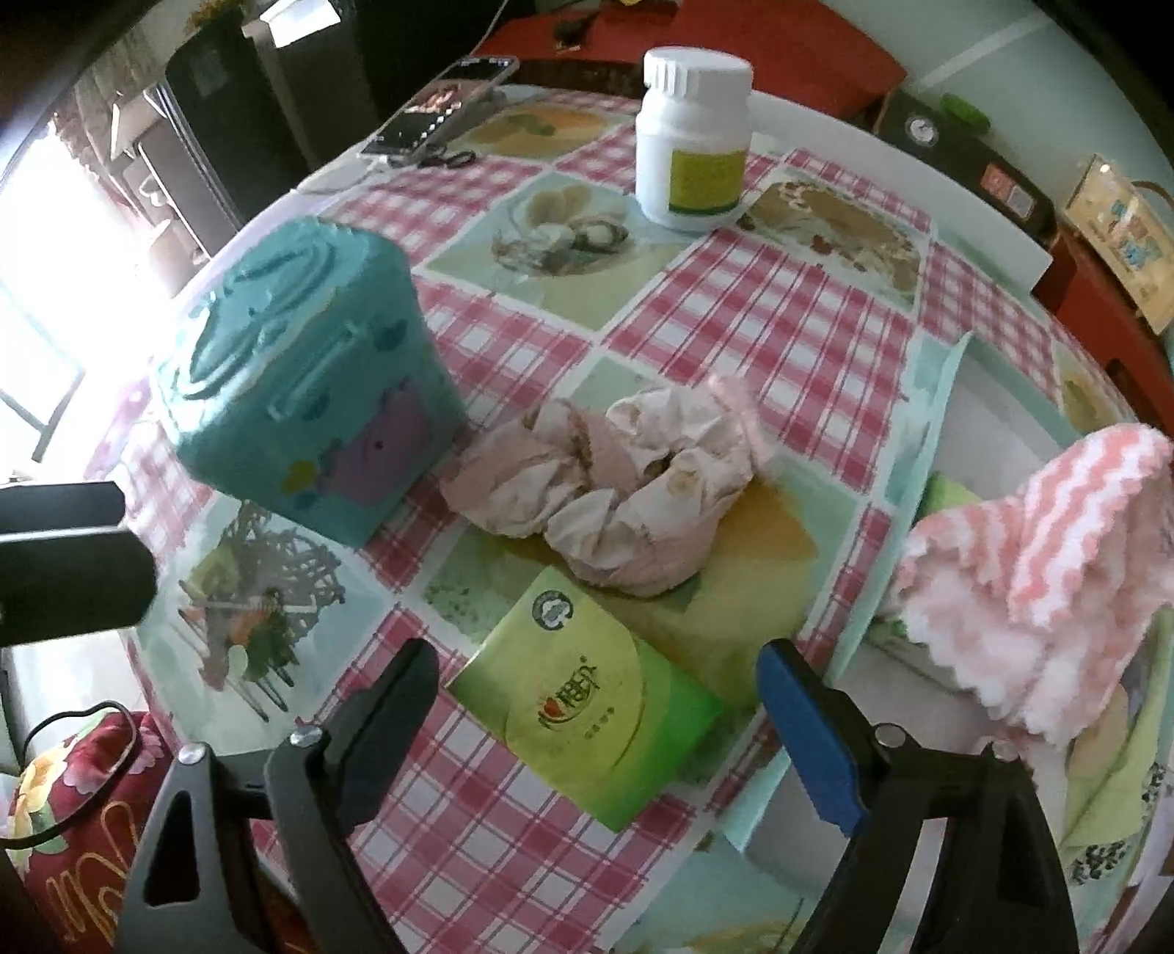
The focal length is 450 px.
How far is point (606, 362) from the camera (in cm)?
17.0
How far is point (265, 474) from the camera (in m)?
0.088
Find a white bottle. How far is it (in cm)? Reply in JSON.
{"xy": [693, 140], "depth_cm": 14.8}
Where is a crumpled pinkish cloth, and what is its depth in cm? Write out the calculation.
Position in the image: (624, 478)
Opposite edges: (535, 409), (718, 522)
Apparent size = sqrt((718 - 535)^2 + (522 - 409)^2) = 215 px
Actual size: about 6.4 cm
Depth = focal length * actual size / apparent size = 450 * 6.4 / 215 = 13.4 cm
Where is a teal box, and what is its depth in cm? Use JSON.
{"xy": [308, 381], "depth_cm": 8.1}
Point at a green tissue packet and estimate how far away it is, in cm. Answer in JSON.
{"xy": [587, 712], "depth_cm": 10.7}
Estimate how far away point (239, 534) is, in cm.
15.3
